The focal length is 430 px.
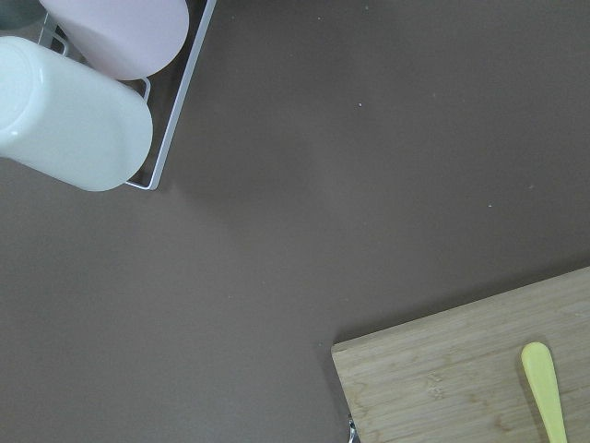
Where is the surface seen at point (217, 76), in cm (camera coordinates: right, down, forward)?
(-6.7, -12.6, 36.5)

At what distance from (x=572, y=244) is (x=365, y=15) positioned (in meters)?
0.251

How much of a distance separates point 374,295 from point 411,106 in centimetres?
16.0

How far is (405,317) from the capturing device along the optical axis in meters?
0.360

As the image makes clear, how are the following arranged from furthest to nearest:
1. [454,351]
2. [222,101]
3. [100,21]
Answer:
1. [222,101]
2. [454,351]
3. [100,21]

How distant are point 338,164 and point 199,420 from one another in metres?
0.254

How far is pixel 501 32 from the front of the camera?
1.129 ft

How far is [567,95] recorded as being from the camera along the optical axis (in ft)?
1.121

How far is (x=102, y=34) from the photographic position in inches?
9.92

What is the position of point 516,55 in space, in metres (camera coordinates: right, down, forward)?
(0.178, -0.135, 0.344)

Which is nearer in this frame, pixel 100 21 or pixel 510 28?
pixel 100 21

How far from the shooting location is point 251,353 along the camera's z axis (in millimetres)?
372

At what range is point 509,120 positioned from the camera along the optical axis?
1.137ft

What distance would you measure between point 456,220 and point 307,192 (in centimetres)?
12.5

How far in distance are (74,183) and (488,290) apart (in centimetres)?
31.9

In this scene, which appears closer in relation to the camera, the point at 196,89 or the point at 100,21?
the point at 100,21

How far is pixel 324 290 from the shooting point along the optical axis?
0.365 metres

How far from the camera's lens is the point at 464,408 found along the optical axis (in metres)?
0.344

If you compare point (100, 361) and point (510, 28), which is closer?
point (510, 28)

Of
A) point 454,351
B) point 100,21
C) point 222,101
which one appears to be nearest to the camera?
point 100,21

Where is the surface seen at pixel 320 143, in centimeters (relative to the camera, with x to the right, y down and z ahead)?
(2.1, -6.8, 36.0)

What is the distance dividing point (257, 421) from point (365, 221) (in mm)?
198

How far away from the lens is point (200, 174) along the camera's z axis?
37.0cm
